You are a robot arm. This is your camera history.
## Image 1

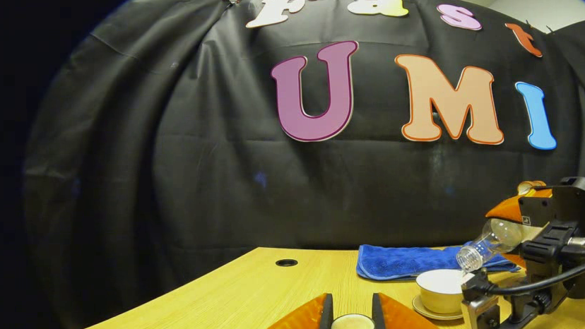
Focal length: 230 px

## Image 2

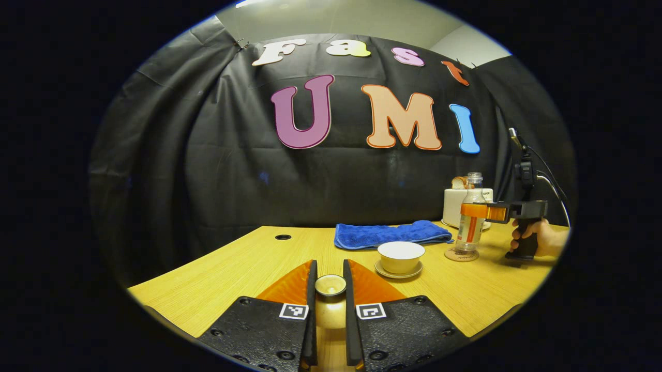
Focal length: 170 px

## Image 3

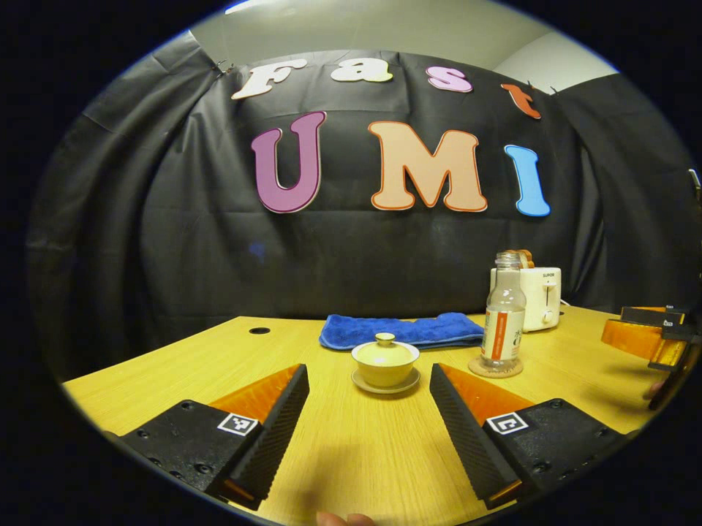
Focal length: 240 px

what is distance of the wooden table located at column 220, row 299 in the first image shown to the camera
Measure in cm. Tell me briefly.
Around 28.8 centimetres.
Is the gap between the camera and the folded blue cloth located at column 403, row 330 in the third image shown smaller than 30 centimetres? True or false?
false
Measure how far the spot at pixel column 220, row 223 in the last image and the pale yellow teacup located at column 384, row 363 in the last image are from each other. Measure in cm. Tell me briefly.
Close to 64.7 centimetres.
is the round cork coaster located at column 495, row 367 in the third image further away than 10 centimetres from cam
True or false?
true
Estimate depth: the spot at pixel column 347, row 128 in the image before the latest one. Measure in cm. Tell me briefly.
56.4 centimetres.
